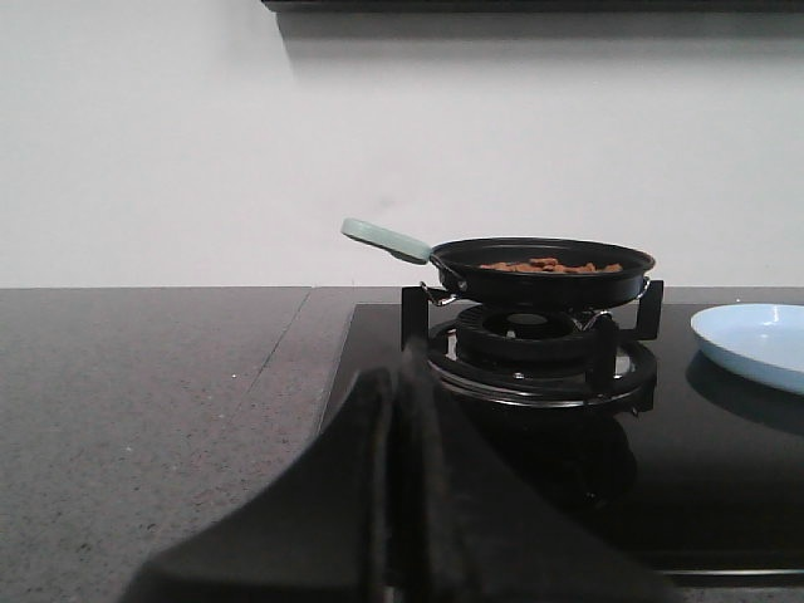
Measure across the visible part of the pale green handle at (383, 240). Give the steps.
Physical size ≈ 6.3 cm
Edge pixels: (342, 227), (430, 256)
Apparent size = √((430 - 342)² + (256 - 227)²) = 93 px
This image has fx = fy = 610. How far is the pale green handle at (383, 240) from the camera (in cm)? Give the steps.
Depth = focal length × physical size / apparent size = 610 × 6.3 / 93 = 41.3 cm
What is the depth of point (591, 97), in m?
0.700
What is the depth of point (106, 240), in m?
0.743
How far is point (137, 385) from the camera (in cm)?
46.2
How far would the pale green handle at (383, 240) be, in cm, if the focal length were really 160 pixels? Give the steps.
Depth = focal length × physical size / apparent size = 160 × 6.3 / 93 = 10.8 cm
